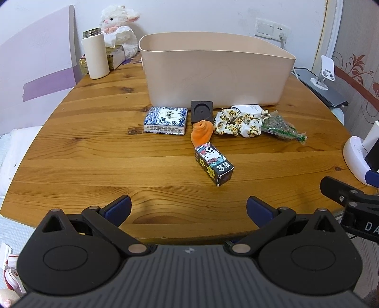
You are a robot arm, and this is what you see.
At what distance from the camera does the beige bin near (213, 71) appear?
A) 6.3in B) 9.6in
B)
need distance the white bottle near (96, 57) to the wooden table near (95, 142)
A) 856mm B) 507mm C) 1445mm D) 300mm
D)
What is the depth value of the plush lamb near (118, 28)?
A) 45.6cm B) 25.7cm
A)
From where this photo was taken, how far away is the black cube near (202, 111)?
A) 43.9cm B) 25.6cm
B)
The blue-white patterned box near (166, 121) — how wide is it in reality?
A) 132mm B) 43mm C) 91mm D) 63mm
D)
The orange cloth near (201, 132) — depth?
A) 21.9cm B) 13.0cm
A)
